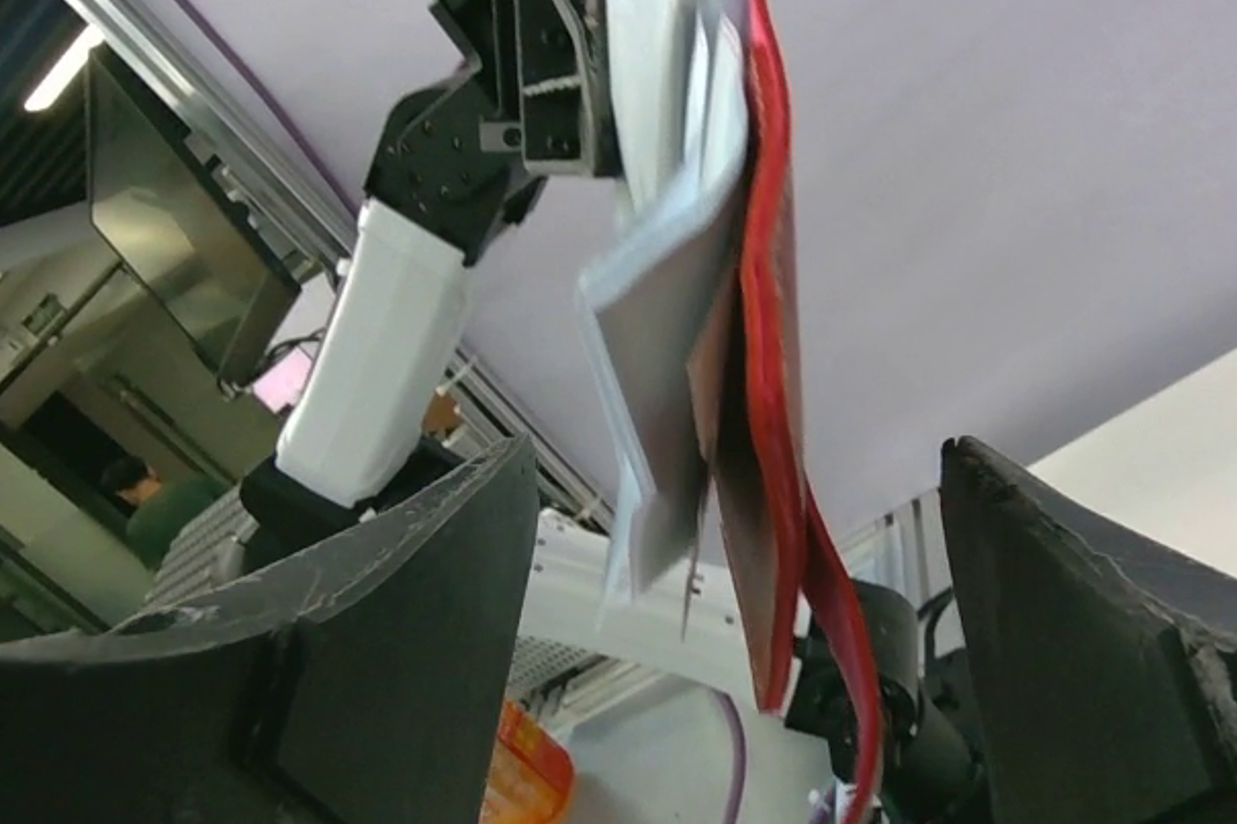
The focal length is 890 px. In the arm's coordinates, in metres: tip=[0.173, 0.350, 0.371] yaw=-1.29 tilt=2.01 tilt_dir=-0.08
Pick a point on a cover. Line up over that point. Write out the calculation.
Cover: at (769, 268)
Going straight down, the gripper lands: below the picture
Offset right in the picture ≈ 0.028 m
Offset up in the picture ≈ -0.034 m (measured in the arm's xy plane; from this camera angle, the point appears above the landing spot)
Picture right, in the arm's axes = (cos(yaw), sin(yaw)) = (cos(-1.29), sin(-1.29)) = (0.277, -0.961)
Picture up, in the arm's axes = (-sin(yaw), cos(yaw)) = (0.961, 0.277)
Move = offset right × picture right + offset up × picture up = 0.028 × (0.277, -0.961) + (-0.034) × (0.961, 0.277) = (-0.025, -0.036) m
Target = tip + move = (0.173, 0.350) + (-0.025, -0.036) = (0.148, 0.314) m
Distance to move = √((-0.025)² + (-0.036)²) = 0.044 m
Lined up to begin with (within 0.02 m)? 0.044 ≥ 0.02, so no
